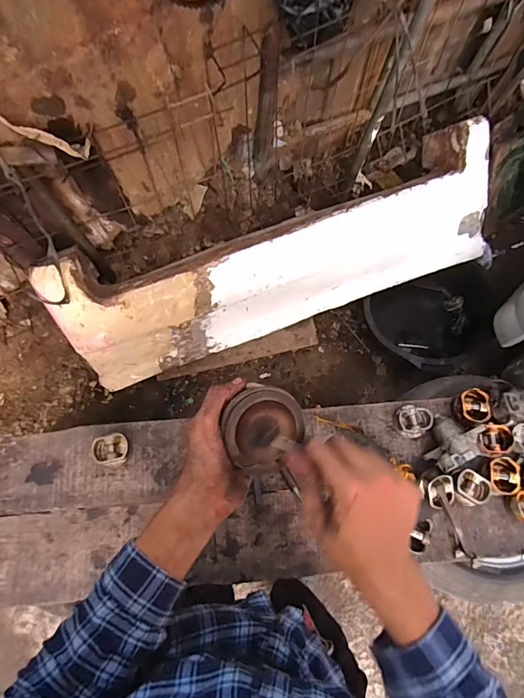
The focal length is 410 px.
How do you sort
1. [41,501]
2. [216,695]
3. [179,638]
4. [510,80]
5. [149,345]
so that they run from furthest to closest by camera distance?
[510,80] → [149,345] → [41,501] → [179,638] → [216,695]

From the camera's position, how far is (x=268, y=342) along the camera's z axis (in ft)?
4.609

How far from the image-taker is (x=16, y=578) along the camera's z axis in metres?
0.764

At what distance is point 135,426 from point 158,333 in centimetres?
40.0

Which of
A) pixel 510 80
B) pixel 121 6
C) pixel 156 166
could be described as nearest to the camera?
pixel 121 6

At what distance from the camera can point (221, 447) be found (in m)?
0.330

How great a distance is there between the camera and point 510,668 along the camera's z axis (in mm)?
1178

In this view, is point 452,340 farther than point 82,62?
Yes

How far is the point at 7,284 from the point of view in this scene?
1228 mm

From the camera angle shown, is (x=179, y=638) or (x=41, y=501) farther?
(x=41, y=501)

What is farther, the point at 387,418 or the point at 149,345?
the point at 149,345

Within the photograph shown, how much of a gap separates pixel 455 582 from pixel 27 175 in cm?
132.5

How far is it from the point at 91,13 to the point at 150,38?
0.105 metres

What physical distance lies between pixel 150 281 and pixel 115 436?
473 mm

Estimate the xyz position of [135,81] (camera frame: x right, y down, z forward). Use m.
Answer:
(-0.251, -0.528, 0.848)

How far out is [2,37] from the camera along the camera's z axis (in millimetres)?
679

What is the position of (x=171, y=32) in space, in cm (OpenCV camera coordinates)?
(-16.7, -58.4, 79.6)

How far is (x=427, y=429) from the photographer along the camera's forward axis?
889 millimetres

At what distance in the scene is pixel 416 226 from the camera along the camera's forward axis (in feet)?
4.214

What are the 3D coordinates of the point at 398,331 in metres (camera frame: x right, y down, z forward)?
(0.503, -0.063, 1.521)

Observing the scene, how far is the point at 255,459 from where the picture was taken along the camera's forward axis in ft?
1.106

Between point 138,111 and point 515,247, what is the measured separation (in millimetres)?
1437

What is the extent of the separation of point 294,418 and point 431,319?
4.368 ft
